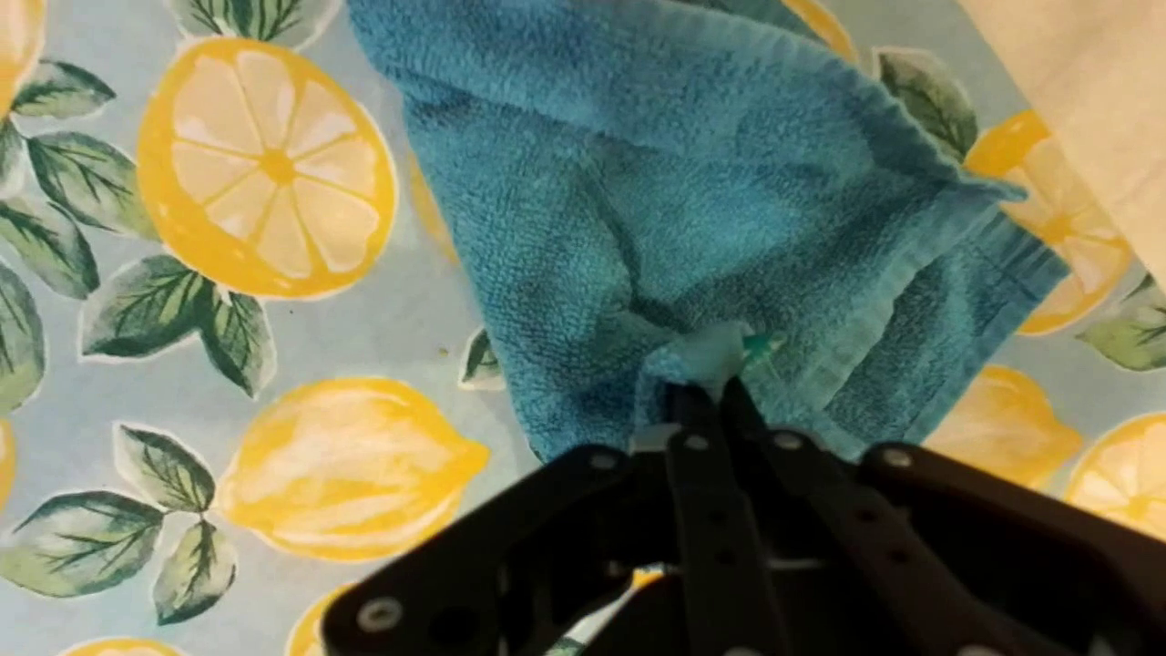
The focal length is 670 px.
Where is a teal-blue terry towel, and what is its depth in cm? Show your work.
Position in the image: (729, 229)
Edges: (450, 230), (1025, 230)
Size in pixels = 1025 − 450 = 575 px
Actual size ≈ 18.9 cm
Depth = focal length × actual size / size in pixels = 670 × 18.9 / 575 = 22.0 cm
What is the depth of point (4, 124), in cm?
20.1
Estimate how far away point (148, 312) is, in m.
0.214
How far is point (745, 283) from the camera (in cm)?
21.4
